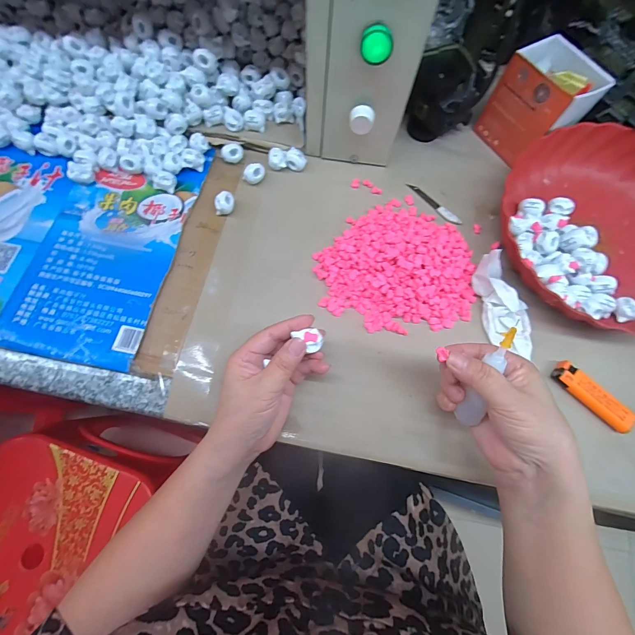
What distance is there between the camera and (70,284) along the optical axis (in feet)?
1.125

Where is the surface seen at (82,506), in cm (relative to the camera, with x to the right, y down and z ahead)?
(-36.8, 29.6, 50.9)

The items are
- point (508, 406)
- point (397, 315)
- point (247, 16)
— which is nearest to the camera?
point (508, 406)

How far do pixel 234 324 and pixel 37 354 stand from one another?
19.2cm

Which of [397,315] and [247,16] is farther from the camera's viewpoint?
[247,16]

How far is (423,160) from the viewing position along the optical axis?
42.9 cm

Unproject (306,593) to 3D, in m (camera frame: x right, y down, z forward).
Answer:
(-0.008, 0.206, 0.243)

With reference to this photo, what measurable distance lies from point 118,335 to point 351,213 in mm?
288

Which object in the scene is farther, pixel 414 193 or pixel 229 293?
pixel 414 193

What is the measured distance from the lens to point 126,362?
1.049ft

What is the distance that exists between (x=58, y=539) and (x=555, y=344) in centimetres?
74.1

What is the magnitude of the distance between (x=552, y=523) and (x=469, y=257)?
258 mm

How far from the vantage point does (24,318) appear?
1.082 feet

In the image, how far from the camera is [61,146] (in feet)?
1.245

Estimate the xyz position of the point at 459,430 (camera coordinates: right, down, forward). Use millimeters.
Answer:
(135, 107, 308)

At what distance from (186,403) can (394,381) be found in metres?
0.207

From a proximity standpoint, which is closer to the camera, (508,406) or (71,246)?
(508,406)

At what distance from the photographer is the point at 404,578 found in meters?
0.340

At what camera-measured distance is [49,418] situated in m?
0.879

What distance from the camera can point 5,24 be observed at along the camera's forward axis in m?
0.393

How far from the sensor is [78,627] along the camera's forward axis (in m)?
0.238

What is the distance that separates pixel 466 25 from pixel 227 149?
399mm

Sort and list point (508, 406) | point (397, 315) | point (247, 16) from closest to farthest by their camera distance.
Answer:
point (508, 406)
point (397, 315)
point (247, 16)
